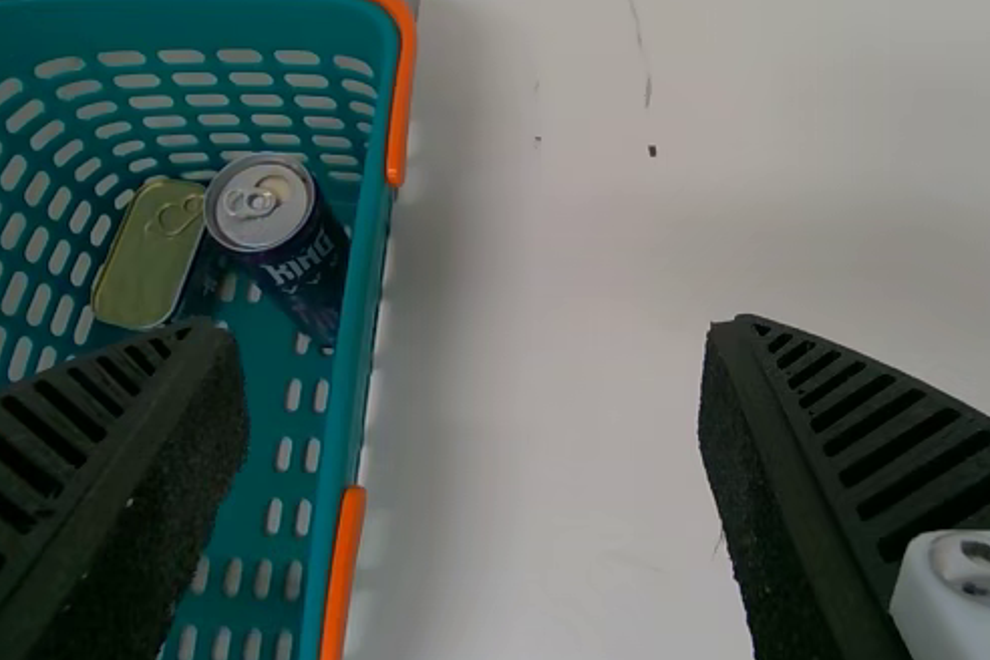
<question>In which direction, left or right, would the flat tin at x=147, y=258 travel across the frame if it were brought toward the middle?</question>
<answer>Right</answer>
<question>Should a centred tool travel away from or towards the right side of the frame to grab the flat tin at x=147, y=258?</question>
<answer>Away from</answer>
